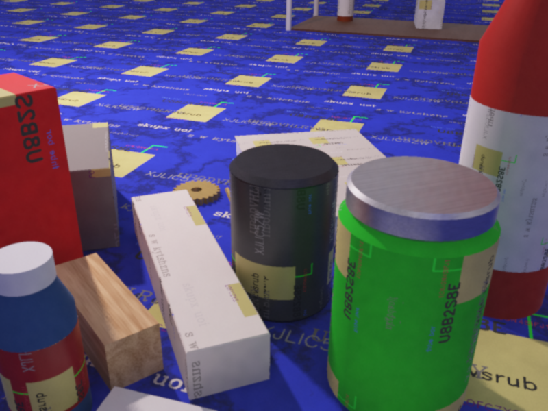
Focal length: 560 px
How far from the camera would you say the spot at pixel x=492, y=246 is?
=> 265 millimeters.
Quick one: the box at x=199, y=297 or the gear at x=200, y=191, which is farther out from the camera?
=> The gear.
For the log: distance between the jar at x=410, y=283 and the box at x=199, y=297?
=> 150 millimeters.
